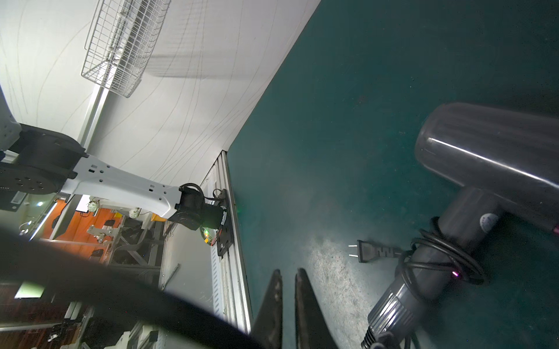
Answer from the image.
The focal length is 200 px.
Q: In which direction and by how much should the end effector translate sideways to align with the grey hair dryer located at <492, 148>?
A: 17.0 cm to the right, roughly.
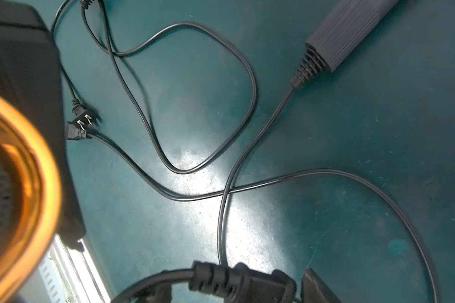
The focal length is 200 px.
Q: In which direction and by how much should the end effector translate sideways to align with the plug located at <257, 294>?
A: 1.0 cm to the right, roughly.
